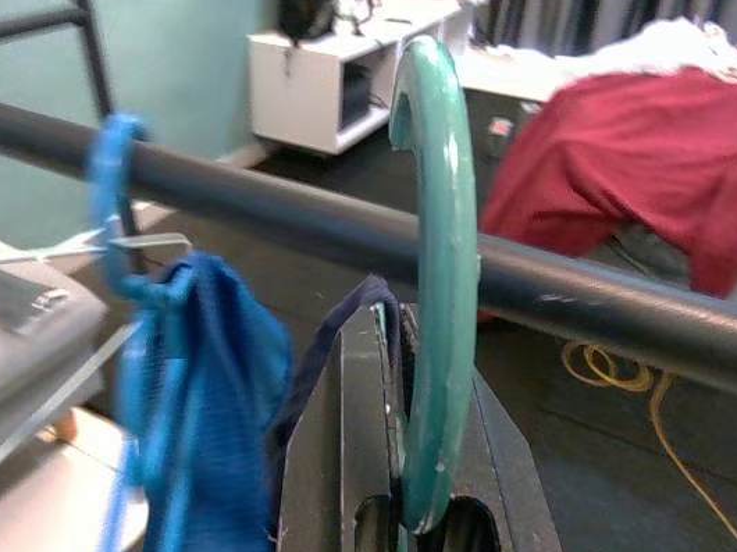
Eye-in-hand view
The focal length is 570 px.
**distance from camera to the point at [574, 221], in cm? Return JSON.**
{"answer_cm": 111.0}

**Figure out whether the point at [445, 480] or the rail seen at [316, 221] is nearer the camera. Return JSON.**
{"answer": "point at [445, 480]"}

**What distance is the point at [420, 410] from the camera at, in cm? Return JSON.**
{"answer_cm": 6.2}

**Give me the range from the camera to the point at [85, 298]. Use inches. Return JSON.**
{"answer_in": 38.4}

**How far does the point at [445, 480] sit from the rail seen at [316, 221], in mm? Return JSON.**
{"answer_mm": 101}

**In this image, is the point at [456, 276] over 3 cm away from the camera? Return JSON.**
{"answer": true}

